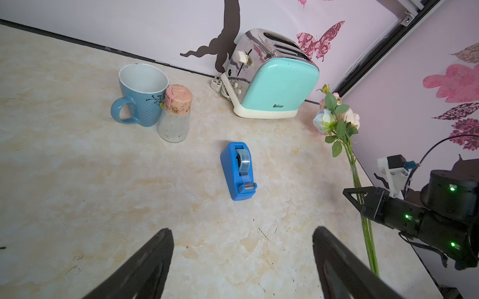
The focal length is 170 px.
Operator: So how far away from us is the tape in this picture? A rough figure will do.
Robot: About 0.36 metres.
